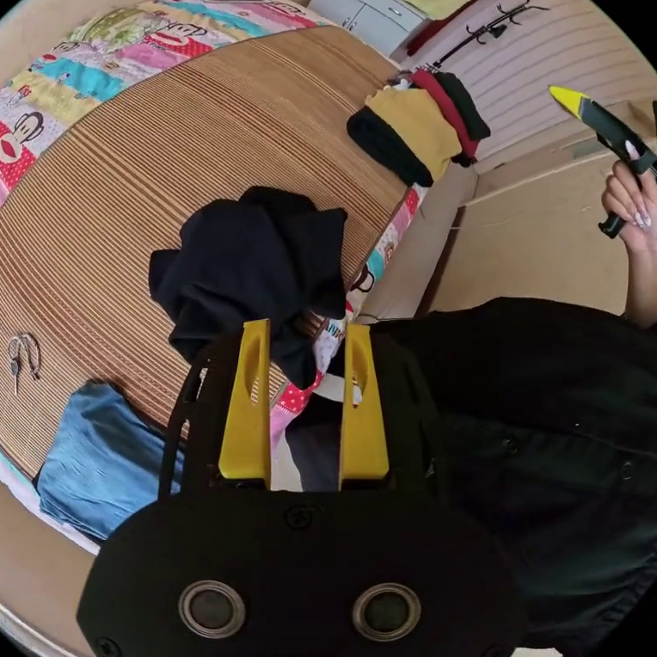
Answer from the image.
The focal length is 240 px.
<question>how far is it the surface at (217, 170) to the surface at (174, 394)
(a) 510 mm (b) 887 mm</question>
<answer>(a) 510 mm</answer>
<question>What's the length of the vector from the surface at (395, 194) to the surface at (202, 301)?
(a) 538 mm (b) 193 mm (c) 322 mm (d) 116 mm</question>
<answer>(a) 538 mm</answer>
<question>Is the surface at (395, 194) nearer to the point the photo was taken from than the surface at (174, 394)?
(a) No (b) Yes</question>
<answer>(a) No</answer>
